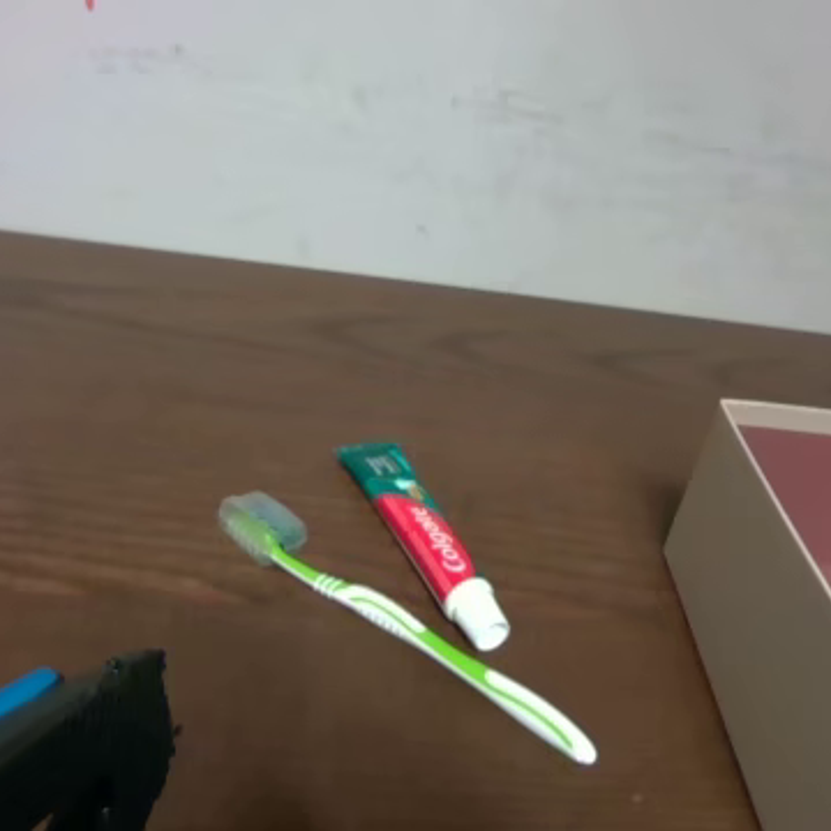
### Euclidean distance, fingertips → the toothpaste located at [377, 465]? Answer in m.
Approx. 0.289 m

### how far is the toothbrush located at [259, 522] off the gripper centerline, left or right? Answer in m.
Left by 0.110 m

### How much farther forward along the gripper's axis is the toothbrush than the fingertips? Answer in m.
Approx. 0.202 m

